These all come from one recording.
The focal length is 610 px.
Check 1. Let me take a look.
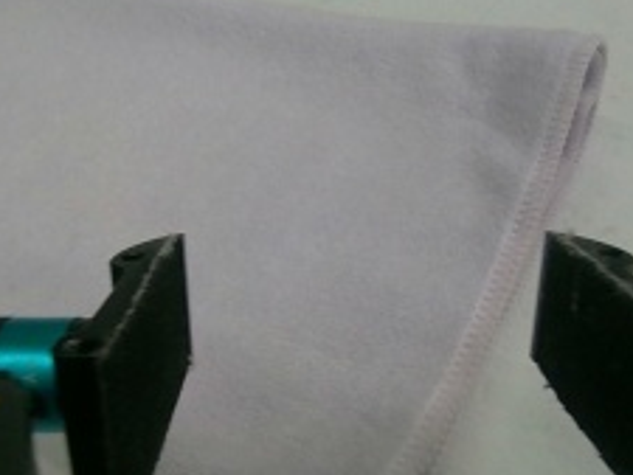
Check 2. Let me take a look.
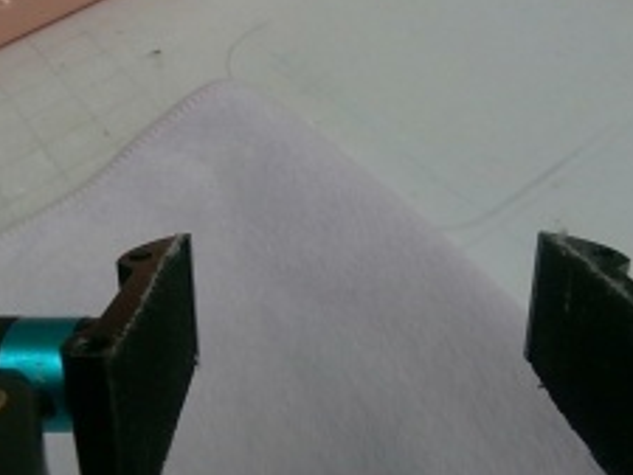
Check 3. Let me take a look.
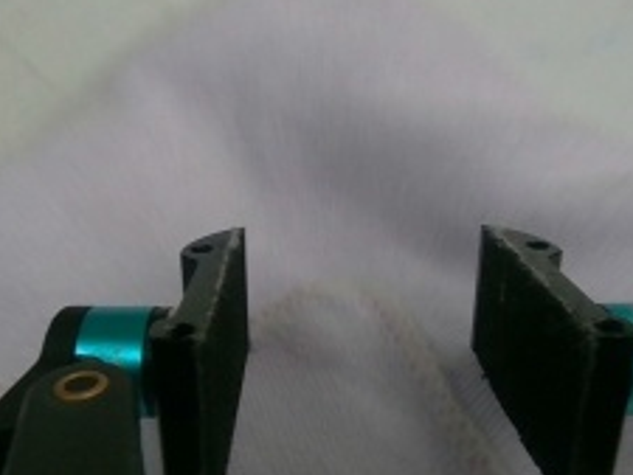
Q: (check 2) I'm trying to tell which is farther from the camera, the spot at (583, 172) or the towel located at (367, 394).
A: When the spot at (583, 172) and the towel located at (367, 394) are compared by camera distance, the farther is the spot at (583, 172).
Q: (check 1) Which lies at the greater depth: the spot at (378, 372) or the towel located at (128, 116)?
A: Between the spot at (378, 372) and the towel located at (128, 116), the more distant from the lens is the towel located at (128, 116).
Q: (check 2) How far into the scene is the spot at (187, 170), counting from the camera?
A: From where the picture was taken, the spot at (187, 170) is about 23.5 cm away.
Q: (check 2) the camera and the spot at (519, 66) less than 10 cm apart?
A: no
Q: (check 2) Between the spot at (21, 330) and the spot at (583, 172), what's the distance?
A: Between the spot at (21, 330) and the spot at (583, 172), the distance is 20.0 cm.
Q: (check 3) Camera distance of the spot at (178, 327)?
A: The range from the camera to the spot at (178, 327) is 7.7 cm.
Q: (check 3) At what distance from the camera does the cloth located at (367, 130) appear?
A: The cloth located at (367, 130) is at a depth of 18.8 cm.
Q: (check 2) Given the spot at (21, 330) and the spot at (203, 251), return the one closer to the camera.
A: Of the spot at (203, 251) and the spot at (21, 330), the one nearer the lens is the spot at (21, 330).
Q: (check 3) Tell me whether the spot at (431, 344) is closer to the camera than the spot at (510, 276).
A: no
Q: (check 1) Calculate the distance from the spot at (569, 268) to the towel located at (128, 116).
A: Measured point to point, the spot at (569, 268) and the towel located at (128, 116) are 20.0 cm apart.
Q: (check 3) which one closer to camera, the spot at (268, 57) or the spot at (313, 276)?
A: From the camera's viewpoint, the closer of the spot at (268, 57) and the spot at (313, 276) is the spot at (313, 276).
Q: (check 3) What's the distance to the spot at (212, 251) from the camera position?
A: The camera is separated from the spot at (212, 251) by 9.8 cm.
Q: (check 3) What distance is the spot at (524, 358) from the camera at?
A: Along the camera's viewing axis, the spot at (524, 358) is 8.7 cm out.
